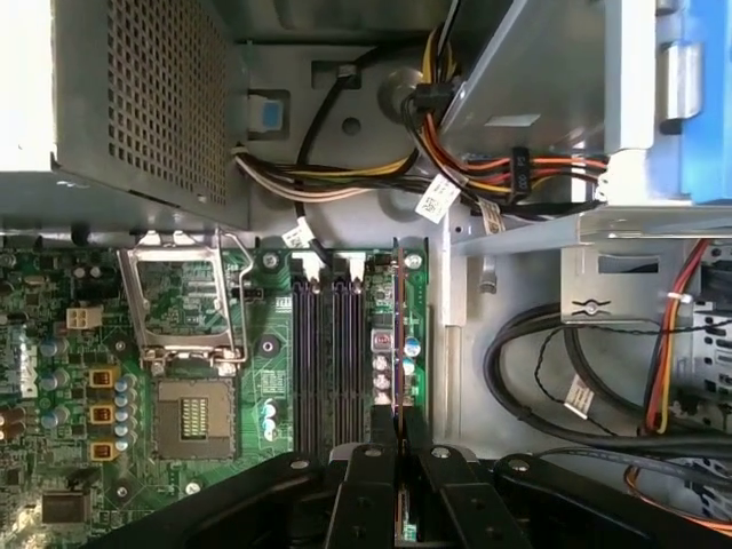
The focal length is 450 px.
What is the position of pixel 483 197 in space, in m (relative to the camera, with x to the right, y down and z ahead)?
(0.053, -0.038, 0.206)

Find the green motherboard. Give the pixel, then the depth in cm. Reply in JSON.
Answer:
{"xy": [269, 303], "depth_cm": 22.8}

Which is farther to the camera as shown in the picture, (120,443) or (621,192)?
(120,443)

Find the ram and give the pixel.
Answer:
(397,332)

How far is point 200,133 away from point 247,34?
95 millimetres

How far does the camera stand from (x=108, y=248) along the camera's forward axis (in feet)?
0.740

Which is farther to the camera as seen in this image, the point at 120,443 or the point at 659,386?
the point at 120,443

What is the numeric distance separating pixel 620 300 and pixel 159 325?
0.215 metres

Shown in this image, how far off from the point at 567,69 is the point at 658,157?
0.056 m

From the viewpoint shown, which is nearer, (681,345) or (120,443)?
(120,443)

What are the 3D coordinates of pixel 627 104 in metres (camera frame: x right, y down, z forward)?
(0.047, -0.031, 0.080)

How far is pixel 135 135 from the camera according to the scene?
117 millimetres

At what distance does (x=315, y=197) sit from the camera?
0.227 m

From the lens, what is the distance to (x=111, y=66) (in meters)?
0.104

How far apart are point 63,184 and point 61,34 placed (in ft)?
0.099

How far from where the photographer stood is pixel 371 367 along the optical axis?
22.3 cm

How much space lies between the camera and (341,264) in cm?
21.2

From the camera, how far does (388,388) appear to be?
0.220 metres

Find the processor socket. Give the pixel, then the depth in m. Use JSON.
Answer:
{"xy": [195, 416], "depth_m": 0.228}

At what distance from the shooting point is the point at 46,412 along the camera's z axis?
8.92 inches
